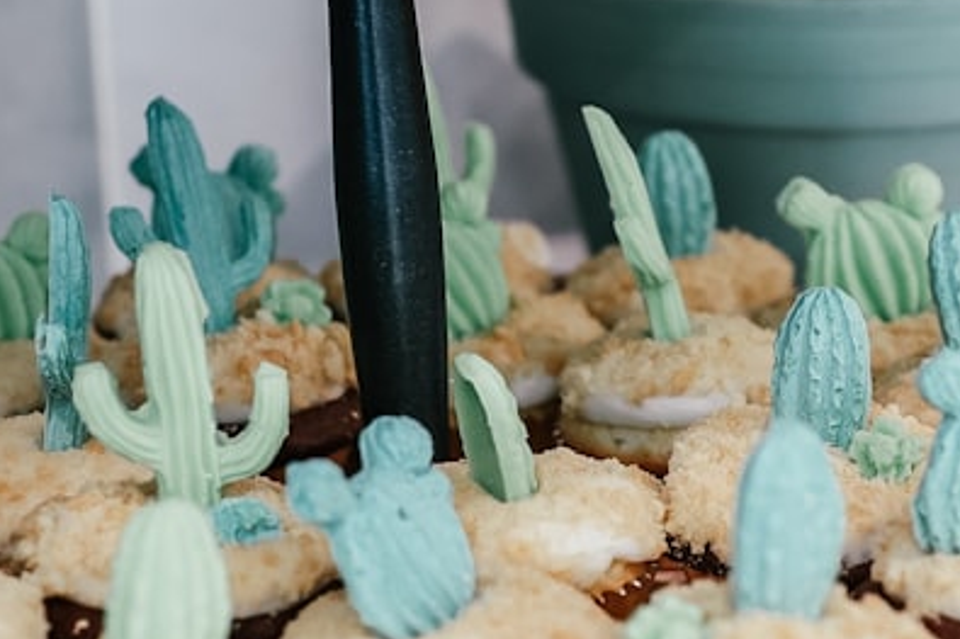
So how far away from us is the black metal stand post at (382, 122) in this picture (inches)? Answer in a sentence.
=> The black metal stand post at (382, 122) has a depth from the camera of 23.5 inches.
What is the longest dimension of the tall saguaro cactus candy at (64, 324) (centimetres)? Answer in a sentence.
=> From one end to the other, the tall saguaro cactus candy at (64, 324) is roughly 4.7 centimetres.
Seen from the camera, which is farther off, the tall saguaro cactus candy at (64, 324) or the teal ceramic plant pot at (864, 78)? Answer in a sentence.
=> When the tall saguaro cactus candy at (64, 324) and the teal ceramic plant pot at (864, 78) are compared by camera distance, the farther is the teal ceramic plant pot.
